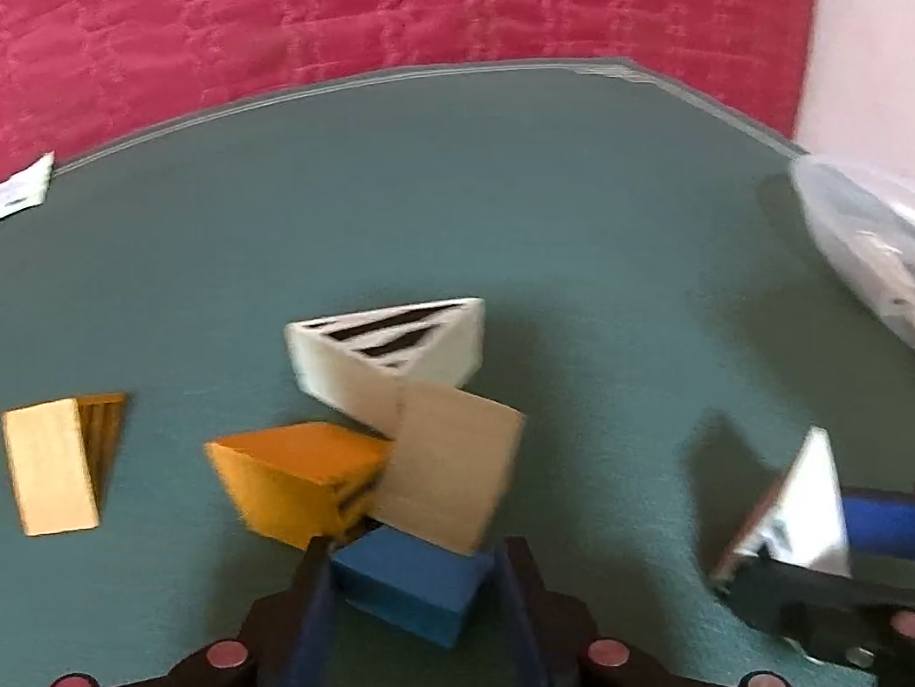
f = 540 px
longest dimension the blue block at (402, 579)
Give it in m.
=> 0.030
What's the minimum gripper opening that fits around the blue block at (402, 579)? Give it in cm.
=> 2.0
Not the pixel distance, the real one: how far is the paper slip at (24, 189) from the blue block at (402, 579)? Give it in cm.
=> 46.9
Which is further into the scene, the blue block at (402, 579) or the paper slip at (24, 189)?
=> paper slip
